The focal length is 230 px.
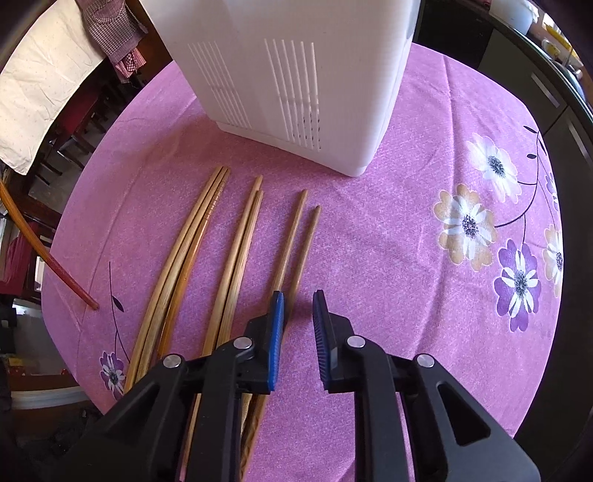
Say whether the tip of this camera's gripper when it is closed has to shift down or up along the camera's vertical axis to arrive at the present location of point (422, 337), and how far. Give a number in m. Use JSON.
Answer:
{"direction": "down", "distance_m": 0.021}

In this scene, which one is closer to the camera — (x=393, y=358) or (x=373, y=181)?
(x=393, y=358)

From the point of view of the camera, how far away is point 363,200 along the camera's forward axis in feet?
0.473

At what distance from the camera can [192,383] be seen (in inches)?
2.42

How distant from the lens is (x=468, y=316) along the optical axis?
0.115m

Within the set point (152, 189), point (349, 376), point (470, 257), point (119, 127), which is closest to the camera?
point (349, 376)

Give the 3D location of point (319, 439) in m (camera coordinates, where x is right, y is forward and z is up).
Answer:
(0.016, 0.106, -0.124)

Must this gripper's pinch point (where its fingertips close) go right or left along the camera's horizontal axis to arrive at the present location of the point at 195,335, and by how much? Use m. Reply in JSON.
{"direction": "left", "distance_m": 0.067}

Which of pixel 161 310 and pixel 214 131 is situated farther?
pixel 214 131

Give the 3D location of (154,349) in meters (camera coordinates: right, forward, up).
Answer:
(-0.102, 0.131, -0.077)

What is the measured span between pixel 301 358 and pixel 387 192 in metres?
0.120

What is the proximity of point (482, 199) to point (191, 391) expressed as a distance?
0.714ft

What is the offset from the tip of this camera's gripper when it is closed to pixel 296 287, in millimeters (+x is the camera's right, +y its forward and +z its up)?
(0, 4, 11)

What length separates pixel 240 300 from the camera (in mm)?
136

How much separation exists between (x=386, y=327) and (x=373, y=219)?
68mm

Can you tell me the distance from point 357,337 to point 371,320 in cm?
5.0

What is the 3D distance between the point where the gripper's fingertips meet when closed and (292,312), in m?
0.004

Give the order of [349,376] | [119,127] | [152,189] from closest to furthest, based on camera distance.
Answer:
[349,376]
[152,189]
[119,127]

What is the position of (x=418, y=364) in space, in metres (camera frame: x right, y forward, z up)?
(0.042, 0.062, -0.041)

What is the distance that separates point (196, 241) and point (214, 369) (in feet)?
0.339

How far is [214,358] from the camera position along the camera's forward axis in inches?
2.69

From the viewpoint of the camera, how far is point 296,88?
91 millimetres

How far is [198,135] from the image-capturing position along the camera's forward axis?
179 mm

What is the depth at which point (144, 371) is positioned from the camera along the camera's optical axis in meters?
0.125

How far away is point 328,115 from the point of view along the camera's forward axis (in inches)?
3.93

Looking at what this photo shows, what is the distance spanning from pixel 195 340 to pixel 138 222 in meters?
0.112
